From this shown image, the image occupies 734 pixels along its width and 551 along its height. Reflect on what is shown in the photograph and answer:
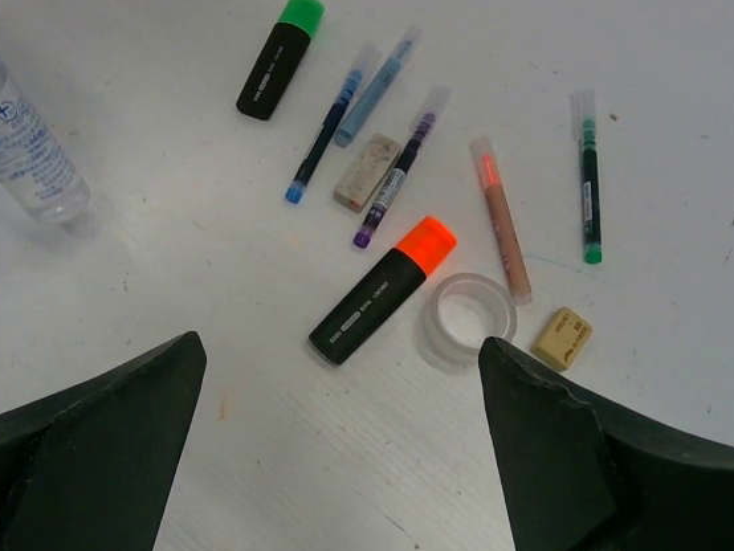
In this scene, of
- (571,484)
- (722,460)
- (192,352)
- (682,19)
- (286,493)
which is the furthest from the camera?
(682,19)

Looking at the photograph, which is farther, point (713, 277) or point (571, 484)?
point (713, 277)

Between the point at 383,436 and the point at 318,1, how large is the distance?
1.003ft

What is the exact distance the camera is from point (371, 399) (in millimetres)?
282

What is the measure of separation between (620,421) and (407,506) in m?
0.200

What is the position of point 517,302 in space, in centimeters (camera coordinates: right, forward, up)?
(9.2, 31.7, -1.7)

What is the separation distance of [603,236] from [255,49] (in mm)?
273

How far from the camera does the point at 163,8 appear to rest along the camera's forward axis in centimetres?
37.5

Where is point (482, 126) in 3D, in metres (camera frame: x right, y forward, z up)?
(0.082, 0.369, 0.105)

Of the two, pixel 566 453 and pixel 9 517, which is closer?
pixel 9 517

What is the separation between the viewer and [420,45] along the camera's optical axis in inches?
15.46

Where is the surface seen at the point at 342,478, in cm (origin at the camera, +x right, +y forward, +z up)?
(-1.3, 26.3, -10.5)

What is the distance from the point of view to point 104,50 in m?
0.353

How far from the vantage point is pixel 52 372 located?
26.5cm

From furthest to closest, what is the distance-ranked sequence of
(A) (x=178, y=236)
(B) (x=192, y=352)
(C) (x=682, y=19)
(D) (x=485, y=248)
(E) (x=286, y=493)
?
1. (C) (x=682, y=19)
2. (D) (x=485, y=248)
3. (A) (x=178, y=236)
4. (E) (x=286, y=493)
5. (B) (x=192, y=352)

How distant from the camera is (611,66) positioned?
410 millimetres

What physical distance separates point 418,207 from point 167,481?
246mm

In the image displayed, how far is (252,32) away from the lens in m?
0.377

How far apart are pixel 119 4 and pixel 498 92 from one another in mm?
280

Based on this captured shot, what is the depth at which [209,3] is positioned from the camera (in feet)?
1.255

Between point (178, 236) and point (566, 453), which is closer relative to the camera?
point (566, 453)

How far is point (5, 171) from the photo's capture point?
23.9cm

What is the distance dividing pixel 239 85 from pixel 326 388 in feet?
0.708
